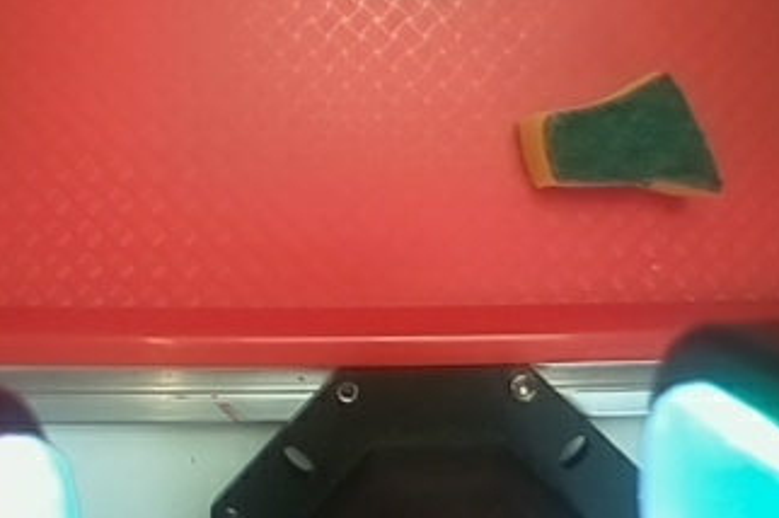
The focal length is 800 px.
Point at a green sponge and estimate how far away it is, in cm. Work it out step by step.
Pixel: (622, 144)
Edge pixels: (521, 135), (705, 135)
Size in pixels = 705 - 521 = 184 px
Physical size ~ 6.0 cm
Depth = focal length * physical size / size in pixels = 800 * 6.0 / 184 = 26.1 cm
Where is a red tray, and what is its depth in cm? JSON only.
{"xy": [359, 298], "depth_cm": 28.4}
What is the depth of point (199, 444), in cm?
28.2
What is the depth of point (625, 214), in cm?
28.7
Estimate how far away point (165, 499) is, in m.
0.281
